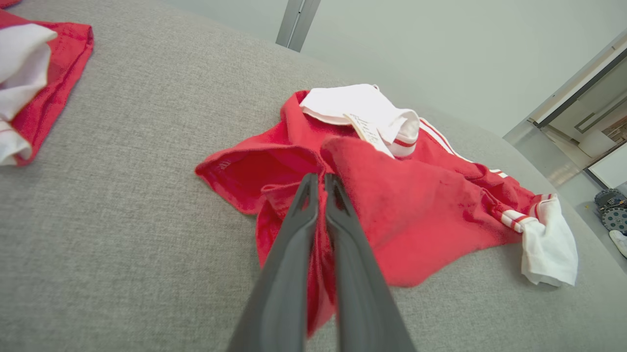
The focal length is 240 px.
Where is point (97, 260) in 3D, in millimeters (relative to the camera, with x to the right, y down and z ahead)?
(-102, 44, 107)

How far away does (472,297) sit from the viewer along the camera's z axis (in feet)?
0.62

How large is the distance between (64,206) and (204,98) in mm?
123

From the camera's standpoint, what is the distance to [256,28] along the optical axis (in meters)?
0.63

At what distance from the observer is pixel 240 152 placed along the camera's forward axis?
0.15 metres

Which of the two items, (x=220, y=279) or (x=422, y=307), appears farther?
(x=422, y=307)

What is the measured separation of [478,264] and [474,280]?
0.067 feet

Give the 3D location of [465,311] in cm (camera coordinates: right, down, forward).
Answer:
(11.7, 11.3, 18.0)

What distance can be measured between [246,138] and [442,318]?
0.20 meters

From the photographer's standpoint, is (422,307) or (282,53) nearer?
(422,307)

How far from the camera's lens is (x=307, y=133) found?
0.675 feet

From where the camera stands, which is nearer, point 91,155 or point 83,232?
point 83,232

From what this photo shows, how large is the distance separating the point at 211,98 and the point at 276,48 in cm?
19.1

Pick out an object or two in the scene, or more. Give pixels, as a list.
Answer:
- garment (416, 206)

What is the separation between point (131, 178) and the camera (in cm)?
13.5

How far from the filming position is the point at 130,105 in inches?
6.53

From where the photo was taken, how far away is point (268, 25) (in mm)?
627

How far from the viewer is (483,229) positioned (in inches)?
9.27
